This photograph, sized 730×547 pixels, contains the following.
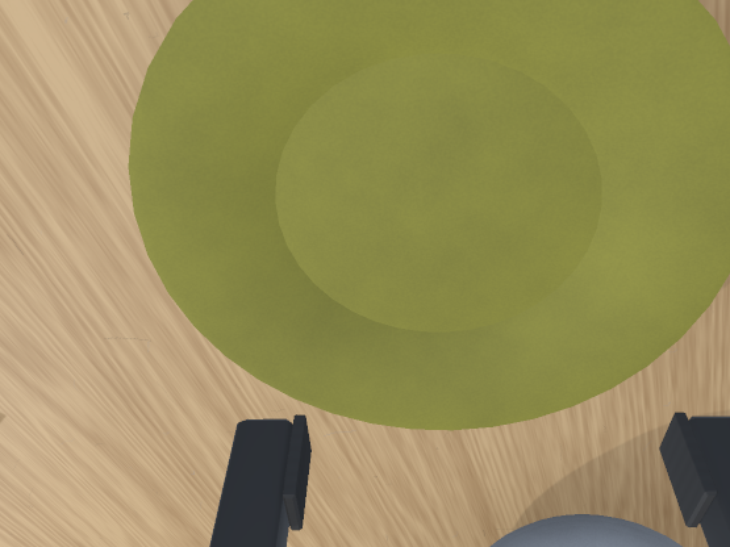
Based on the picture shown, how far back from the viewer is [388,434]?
0.856 ft

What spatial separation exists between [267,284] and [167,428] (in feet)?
0.330

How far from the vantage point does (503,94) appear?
166mm

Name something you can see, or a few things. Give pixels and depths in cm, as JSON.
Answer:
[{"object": "plate", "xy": [443, 171], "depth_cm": 18.1}]

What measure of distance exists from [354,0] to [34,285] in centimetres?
14.9

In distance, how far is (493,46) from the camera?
0.157 m

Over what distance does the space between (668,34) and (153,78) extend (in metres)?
0.118

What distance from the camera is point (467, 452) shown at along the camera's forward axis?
0.264 meters

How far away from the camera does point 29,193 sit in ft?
0.670

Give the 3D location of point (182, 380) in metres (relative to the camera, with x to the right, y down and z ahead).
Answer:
(-0.069, 0.041, 0.251)

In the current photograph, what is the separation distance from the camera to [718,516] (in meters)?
0.108

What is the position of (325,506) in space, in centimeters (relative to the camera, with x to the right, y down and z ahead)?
(-1.8, 10.6, 29.7)

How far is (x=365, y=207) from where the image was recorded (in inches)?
7.51

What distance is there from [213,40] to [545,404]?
151 millimetres

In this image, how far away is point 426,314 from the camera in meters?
0.214

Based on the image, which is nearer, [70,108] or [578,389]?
[70,108]
